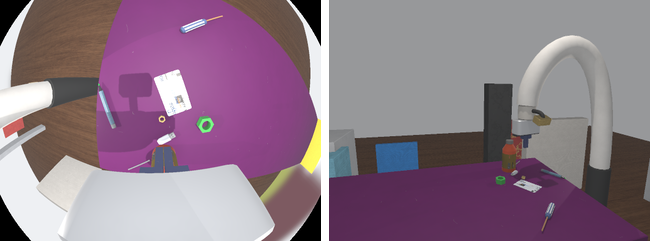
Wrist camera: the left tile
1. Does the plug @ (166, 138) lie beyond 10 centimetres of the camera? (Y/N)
Y
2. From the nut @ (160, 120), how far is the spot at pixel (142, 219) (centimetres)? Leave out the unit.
20
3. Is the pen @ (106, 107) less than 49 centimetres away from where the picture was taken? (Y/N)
Y
